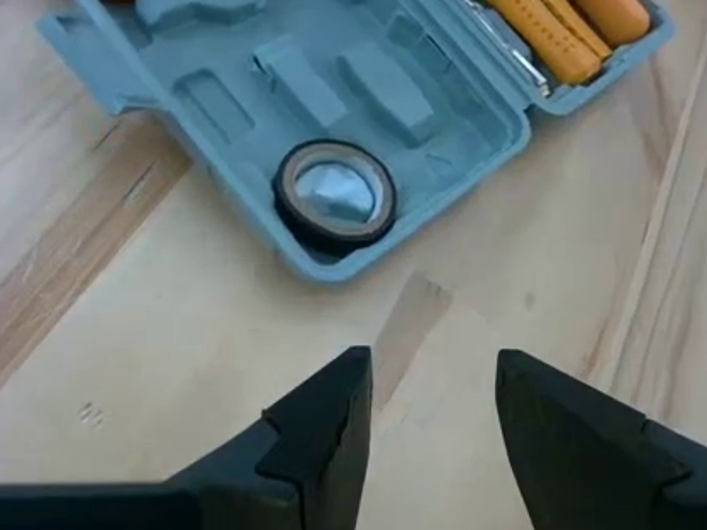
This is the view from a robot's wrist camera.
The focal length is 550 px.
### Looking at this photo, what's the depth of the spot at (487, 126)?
About 23.9 centimetres from the camera.

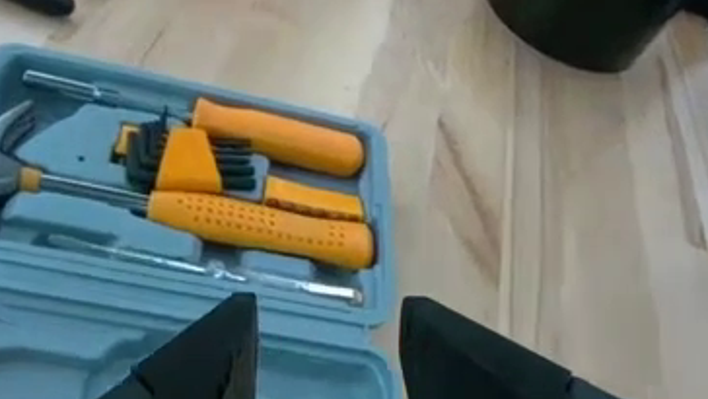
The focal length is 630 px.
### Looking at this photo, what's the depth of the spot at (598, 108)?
About 47.7 centimetres from the camera.

